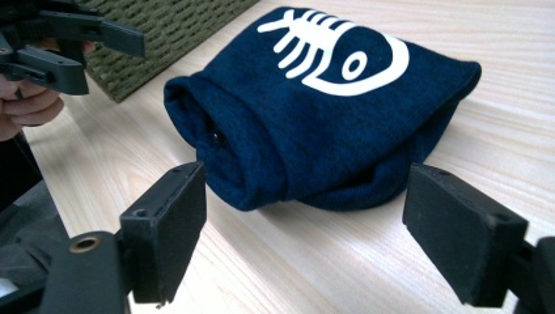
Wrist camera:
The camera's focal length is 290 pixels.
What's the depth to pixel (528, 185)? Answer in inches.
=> 6.4 in.
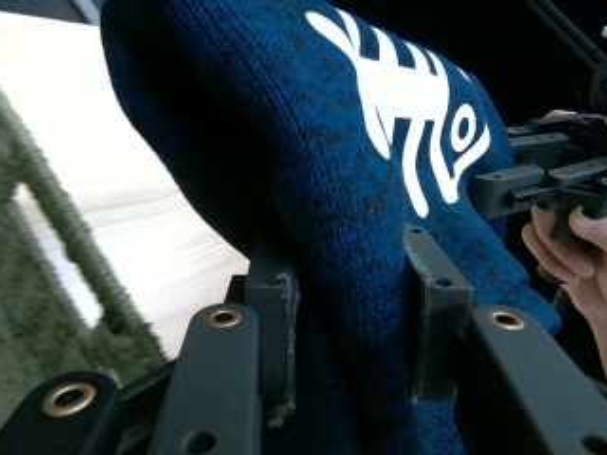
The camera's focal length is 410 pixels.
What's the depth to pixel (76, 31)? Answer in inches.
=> 17.1 in.
